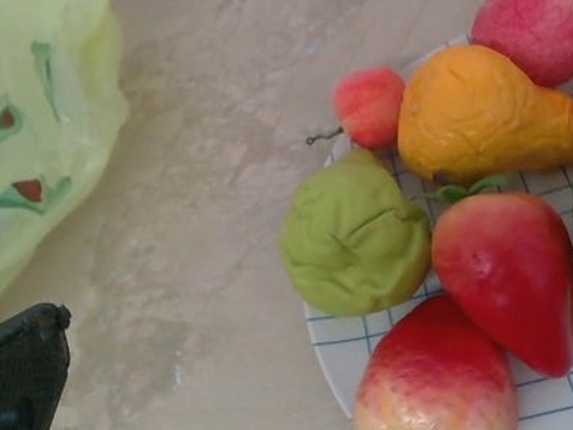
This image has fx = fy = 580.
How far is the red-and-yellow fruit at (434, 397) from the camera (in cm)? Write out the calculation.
True size ≈ 5.8 cm
Opposite edges: (355, 397), (516, 397)
Size in pixels = 516 − 355 = 161 px
Depth = focal length × true size ÷ size in pixels = 580 × 5.8 ÷ 161 = 20.9 cm
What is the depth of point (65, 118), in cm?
33.9
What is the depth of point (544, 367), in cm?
21.8
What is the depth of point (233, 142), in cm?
36.8
